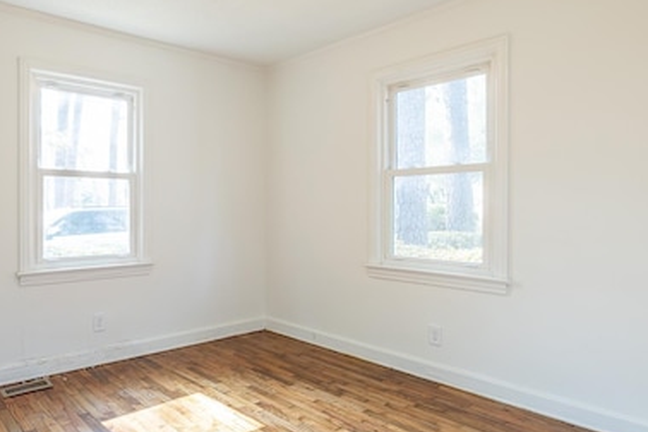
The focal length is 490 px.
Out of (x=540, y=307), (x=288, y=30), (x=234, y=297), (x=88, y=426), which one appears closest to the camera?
(x=88, y=426)

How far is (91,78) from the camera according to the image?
3.45 m

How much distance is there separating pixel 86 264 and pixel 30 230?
0.49 metres

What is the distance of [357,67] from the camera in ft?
13.1

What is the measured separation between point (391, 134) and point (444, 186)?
23.4 inches

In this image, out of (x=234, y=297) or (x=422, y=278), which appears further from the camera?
(x=234, y=297)

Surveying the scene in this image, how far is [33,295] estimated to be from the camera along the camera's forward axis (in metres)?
3.16

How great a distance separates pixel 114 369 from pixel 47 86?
6.92ft

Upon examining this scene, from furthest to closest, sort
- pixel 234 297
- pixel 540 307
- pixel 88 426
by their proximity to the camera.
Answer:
pixel 234 297 → pixel 540 307 → pixel 88 426

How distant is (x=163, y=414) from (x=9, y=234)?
1.59 metres

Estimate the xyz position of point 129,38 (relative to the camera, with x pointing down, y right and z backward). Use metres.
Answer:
(-1.40, -1.53, -3.68)

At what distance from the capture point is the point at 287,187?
15.0 ft

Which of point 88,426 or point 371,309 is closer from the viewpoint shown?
point 88,426

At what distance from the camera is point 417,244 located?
3737 mm

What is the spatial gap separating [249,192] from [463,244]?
2.02 meters

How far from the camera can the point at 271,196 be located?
15.5 ft

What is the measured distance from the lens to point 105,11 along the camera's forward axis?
3.18 meters

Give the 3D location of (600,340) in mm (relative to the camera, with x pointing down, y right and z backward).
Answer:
(660, 1443, -2918)

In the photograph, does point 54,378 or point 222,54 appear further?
point 222,54

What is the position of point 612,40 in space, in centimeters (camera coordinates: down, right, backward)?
(-92, 148, -286)

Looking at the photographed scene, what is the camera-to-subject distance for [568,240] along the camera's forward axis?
3022mm

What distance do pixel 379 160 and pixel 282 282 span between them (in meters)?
1.53

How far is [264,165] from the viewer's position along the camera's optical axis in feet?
15.6
